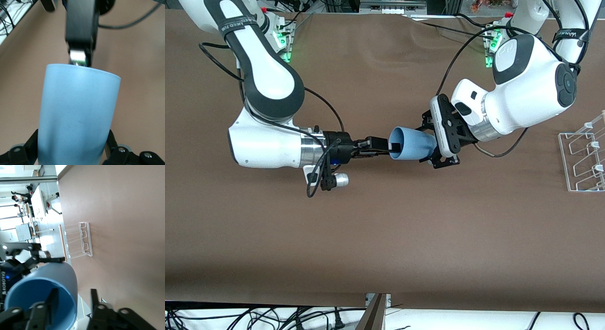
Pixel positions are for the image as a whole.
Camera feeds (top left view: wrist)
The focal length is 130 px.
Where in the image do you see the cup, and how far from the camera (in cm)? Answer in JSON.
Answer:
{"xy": [77, 117], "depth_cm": 10.1}

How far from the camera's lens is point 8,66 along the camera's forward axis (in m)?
0.58

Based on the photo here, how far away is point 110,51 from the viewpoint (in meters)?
0.74

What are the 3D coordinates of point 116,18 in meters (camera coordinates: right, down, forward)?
(0.232, -0.446, 0.920)

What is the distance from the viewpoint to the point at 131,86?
2.105 ft

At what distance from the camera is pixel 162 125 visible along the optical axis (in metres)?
0.56

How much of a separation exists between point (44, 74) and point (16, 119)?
0.706 ft

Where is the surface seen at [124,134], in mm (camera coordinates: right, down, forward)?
(162, 204, 513)

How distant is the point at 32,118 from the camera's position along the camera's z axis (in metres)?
0.48

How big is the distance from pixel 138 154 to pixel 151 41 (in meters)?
0.69

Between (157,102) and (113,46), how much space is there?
379 millimetres

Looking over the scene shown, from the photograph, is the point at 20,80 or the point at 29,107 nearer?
the point at 29,107

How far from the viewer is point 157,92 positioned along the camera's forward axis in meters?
0.65

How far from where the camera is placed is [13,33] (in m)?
0.68

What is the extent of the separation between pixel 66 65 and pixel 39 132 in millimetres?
68

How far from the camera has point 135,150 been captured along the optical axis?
1.609 ft

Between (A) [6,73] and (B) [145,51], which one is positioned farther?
(B) [145,51]

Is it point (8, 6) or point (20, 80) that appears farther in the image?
point (8, 6)
